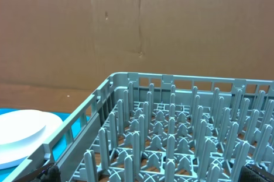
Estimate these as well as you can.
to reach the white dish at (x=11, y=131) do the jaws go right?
no
